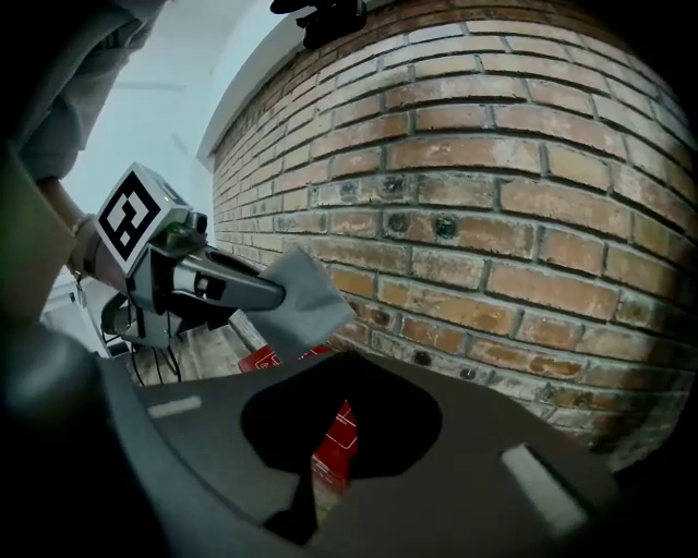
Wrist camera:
Q1. Not the pixel distance, the real one: how far is the cloth located at 302,299 from the spot at pixel 307,364? Give it in m. No need to be exact.
A1. 0.10 m

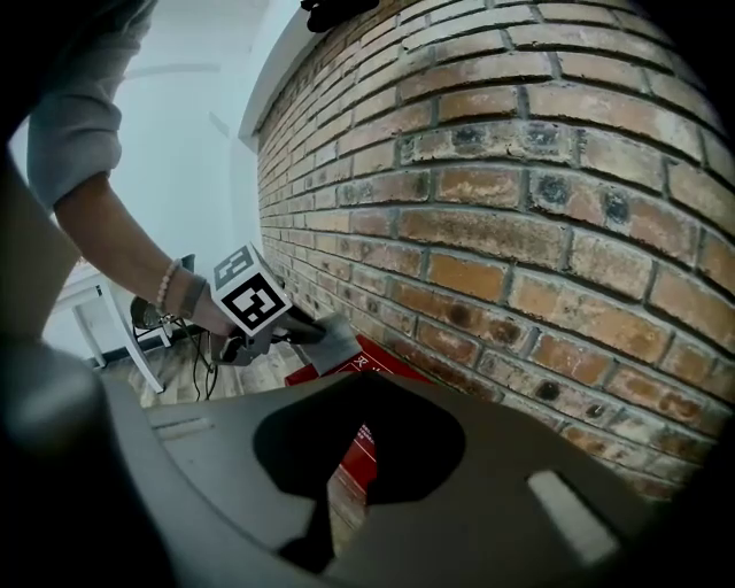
Q2. Not the pixel distance, the real one: how far is the spot at pixel 349,330 from the box located at 357,446? Give it in m. No need to be exact.
A2. 0.19 m

